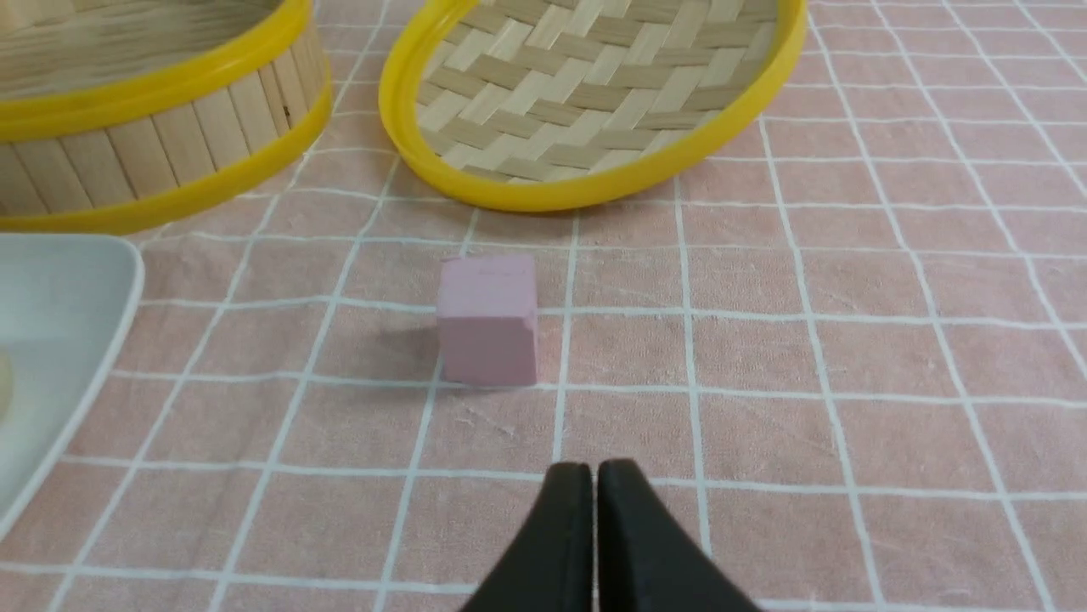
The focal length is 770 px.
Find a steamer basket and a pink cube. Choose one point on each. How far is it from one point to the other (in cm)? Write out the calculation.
Steamer basket: pixel (560, 99), depth: about 41.6 cm
Pink cube: pixel (488, 283), depth: about 27.7 cm
Gap in the image plane: about 10.9 cm
Depth gap = 41.6 - 27.7 = 13.9 cm
Straight-line distance = sqrt(gap in the image plane^2 + depth gap^2) = sqrt(10.9^2 + 13.9^2) = 17.7 cm
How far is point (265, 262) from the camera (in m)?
0.343
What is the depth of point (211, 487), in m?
0.259
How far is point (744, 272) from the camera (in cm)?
33.0
